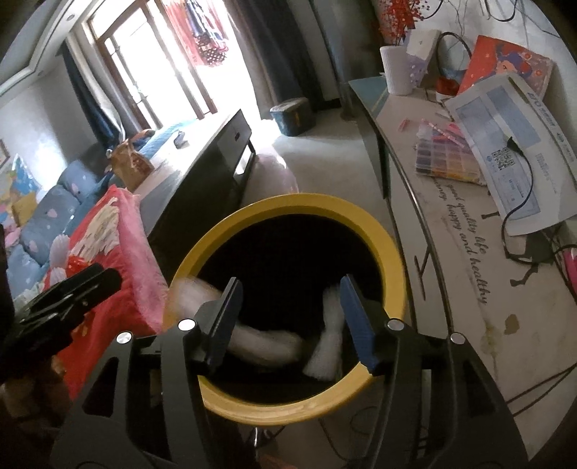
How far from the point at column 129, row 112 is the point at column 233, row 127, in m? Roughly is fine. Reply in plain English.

The actual distance between the point at column 233, row 127 and the point at column 129, row 112 is close to 2.0 m.

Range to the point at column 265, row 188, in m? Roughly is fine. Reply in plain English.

Seen from the camera, the point at column 265, row 188 lies at a depth of 1.3 m.

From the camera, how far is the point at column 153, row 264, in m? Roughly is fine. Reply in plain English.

The point at column 153, row 264 is at a depth of 0.4 m.

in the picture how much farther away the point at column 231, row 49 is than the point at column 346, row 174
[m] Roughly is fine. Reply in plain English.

The front-to-back separation from the point at column 346, row 174 back to the point at column 231, row 49 is 0.9 m.

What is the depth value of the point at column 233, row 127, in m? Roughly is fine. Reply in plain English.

The estimated depth of the point at column 233, row 127 from the camera is 1.3 m.

